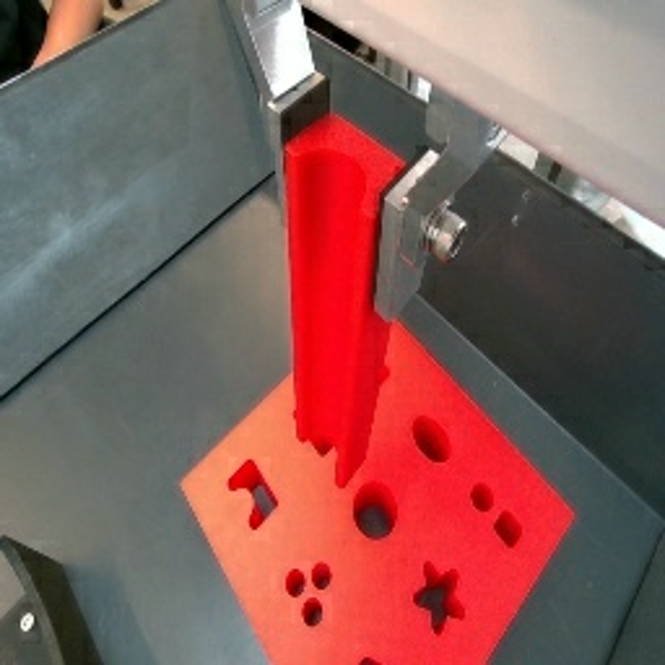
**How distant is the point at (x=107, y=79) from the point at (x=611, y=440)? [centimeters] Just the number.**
61.0

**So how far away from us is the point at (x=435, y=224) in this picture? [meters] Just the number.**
0.109

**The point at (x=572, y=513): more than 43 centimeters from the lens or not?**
no

